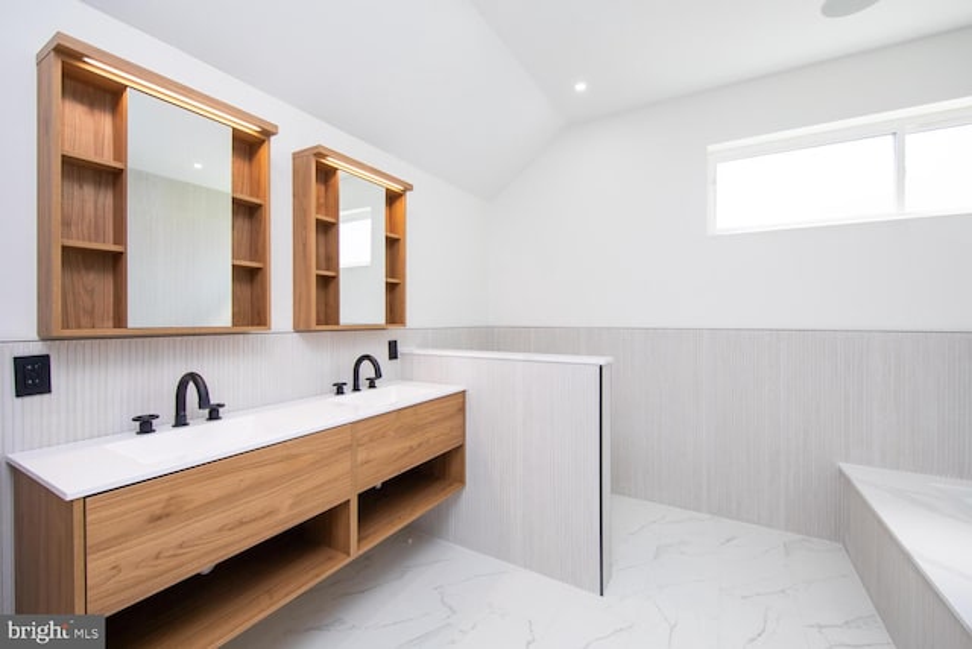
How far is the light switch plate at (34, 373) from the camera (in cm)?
115.4
